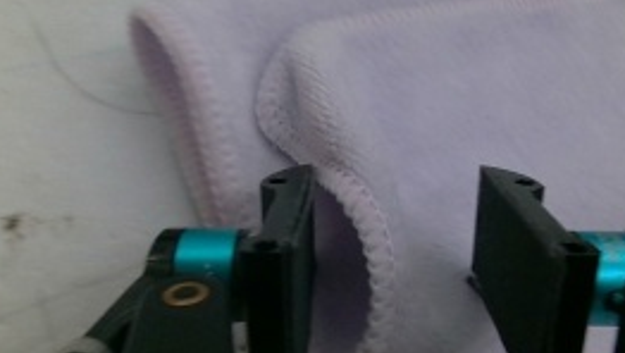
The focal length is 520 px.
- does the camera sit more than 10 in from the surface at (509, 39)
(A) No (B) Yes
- (A) No
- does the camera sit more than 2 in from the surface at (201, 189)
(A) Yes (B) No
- (A) Yes
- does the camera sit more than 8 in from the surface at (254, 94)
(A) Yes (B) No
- (B) No
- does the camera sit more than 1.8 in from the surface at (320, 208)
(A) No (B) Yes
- (B) Yes
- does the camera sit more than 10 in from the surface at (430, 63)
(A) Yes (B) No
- (B) No
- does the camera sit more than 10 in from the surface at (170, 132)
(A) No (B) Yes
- (A) No
